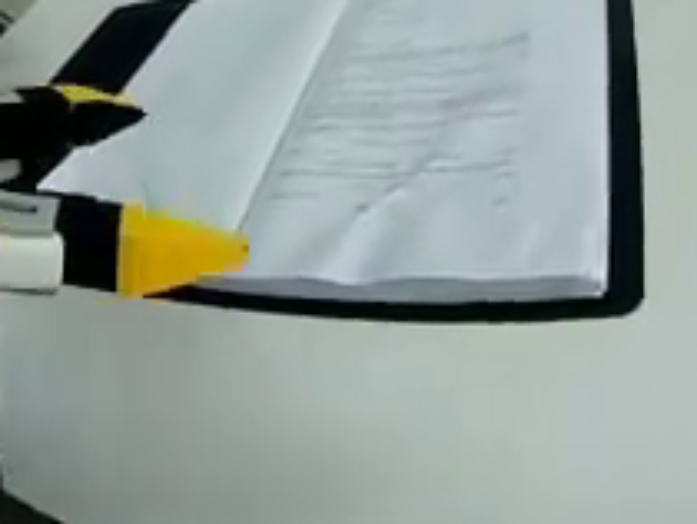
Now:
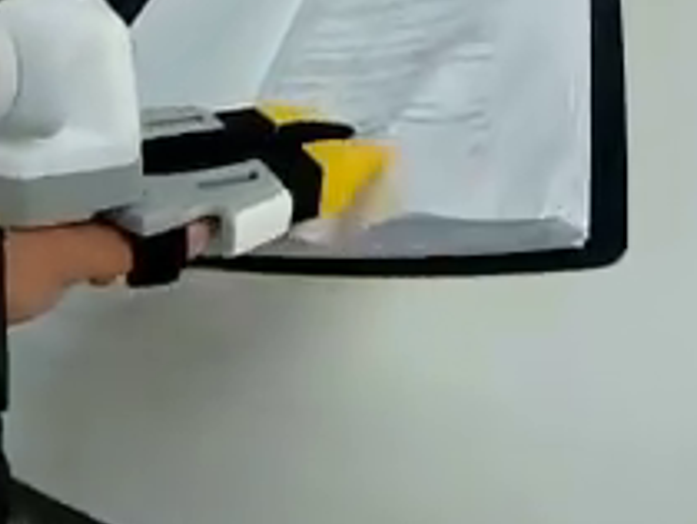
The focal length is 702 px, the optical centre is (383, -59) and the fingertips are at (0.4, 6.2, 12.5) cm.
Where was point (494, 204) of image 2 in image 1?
[519, 253]
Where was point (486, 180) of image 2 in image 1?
[511, 230]
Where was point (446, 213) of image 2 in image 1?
[472, 260]
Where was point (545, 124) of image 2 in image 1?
[567, 178]
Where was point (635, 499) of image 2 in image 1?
out of view
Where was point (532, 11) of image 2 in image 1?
[554, 69]
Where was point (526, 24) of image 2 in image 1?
[548, 82]
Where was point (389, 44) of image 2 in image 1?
[414, 91]
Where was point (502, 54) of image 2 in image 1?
[527, 110]
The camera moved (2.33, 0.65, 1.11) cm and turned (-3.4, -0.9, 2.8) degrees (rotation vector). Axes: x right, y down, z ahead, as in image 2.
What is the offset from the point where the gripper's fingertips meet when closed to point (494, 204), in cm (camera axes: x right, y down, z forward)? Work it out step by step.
In image 1: (519, 253)
Lens distortion: too large to triangulate
Estimated depth ~ 26.3 cm
Right of the camera ~ 4.4 cm
Down from the camera ~ 10.5 cm
Offset = (right, down, depth) - fingertips = (4.4, 10.5, 26.3) - (0.4, 6.2, 12.5) = (4.0, 4.3, 13.8) cm
Would the fingertips close on that exact spot? no
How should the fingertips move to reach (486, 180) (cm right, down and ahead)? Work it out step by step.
In image 1: (511, 230)
Lens distortion: too large to triangulate
Estimated depth ~ 27.4 cm
Right of the camera ~ 4.2 cm
Down from the camera ~ 9.9 cm
Offset = (right, down, depth) - fingertips = (4.2, 9.9, 27.4) - (0.4, 6.2, 12.5) = (3.8, 3.7, 14.9) cm
Would the fingertips close on that exact spot? no
